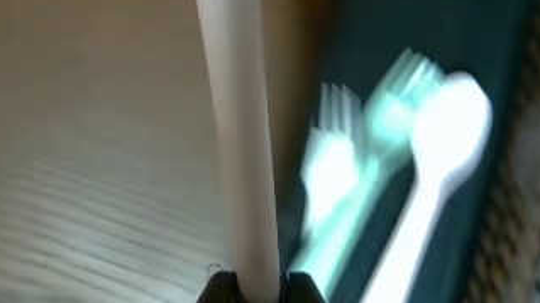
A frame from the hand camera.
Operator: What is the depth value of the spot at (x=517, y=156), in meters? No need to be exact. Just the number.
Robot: 0.29
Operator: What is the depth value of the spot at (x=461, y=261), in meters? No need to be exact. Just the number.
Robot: 0.30
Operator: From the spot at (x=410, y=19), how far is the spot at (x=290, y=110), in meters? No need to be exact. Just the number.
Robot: 0.08
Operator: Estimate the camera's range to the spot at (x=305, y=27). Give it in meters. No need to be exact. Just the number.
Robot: 0.28
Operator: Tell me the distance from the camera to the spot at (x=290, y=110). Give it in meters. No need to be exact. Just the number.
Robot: 0.29
